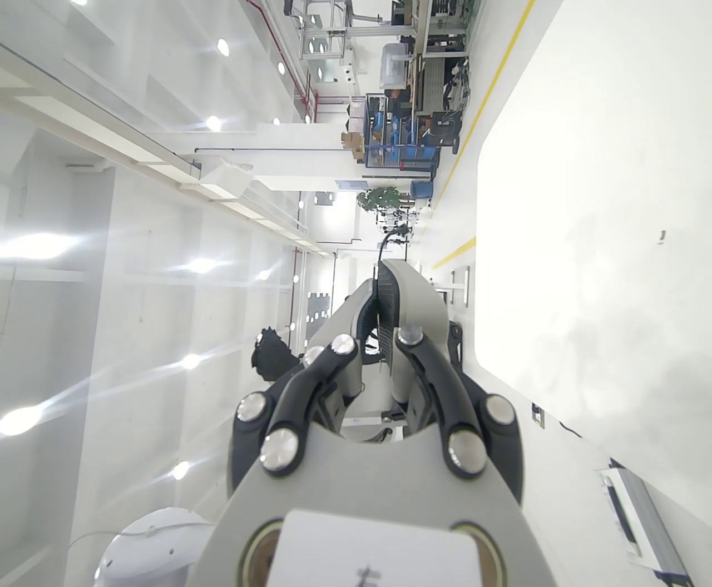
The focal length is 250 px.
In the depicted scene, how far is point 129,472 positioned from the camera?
406.6 centimetres

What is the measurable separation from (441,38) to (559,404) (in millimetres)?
4762

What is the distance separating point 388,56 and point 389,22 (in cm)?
53.3

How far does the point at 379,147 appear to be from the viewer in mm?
4771

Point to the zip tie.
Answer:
(380, 248)

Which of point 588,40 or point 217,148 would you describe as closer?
point 588,40

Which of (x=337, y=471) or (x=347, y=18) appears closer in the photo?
(x=337, y=471)

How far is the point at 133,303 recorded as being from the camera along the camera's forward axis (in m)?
4.25

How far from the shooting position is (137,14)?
3890 mm

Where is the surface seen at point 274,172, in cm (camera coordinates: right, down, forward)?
(-225.6, -223.5, 541.0)

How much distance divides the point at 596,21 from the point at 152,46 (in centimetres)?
661.0

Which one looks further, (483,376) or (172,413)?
(172,413)

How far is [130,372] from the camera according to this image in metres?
4.17

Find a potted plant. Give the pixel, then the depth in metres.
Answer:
(377, 198), 6.074 metres

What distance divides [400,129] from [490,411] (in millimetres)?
5266

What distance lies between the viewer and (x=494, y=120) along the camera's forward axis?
2404 millimetres

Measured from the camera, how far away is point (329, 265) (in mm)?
8480

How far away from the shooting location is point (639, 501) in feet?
2.70

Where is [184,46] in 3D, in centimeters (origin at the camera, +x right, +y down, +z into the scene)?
(-356.9, -422.2, 458.9)
